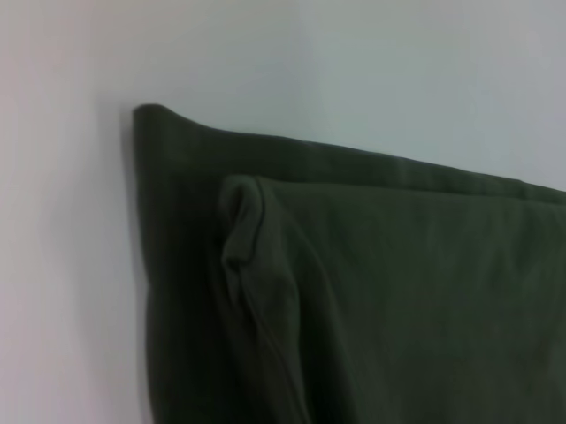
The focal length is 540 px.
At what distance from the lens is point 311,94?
0.259 m

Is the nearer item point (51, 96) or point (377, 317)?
point (51, 96)

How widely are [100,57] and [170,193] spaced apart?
2.16 inches

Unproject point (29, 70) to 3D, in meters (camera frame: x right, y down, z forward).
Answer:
(-0.080, -0.047, 0.176)

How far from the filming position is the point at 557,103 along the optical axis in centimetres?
44.7

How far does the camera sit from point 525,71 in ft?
1.395

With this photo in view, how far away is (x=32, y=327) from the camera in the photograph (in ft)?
0.506

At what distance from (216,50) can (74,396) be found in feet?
0.477

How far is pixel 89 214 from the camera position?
0.571 ft

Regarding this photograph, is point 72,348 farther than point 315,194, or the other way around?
point 315,194

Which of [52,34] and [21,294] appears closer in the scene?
[21,294]

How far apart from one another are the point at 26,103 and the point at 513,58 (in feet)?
1.209

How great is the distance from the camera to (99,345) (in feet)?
0.539

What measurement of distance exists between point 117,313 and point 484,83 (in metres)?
0.307

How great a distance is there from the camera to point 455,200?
29.0cm

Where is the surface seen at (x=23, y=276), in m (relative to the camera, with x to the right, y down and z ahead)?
(-0.073, 0.018, 0.157)

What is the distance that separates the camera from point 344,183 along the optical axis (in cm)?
25.0
